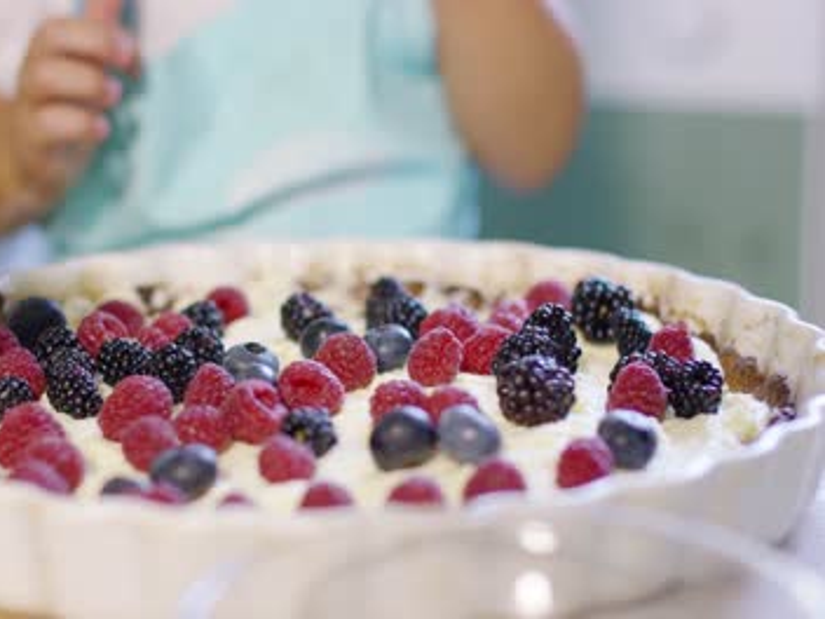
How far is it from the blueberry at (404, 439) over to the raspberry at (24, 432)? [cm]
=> 10.7 cm
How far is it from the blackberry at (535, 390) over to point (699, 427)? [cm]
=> 4.9 cm
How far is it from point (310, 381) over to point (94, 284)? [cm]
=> 16.8 cm
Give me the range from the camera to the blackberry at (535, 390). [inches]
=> 25.0 in
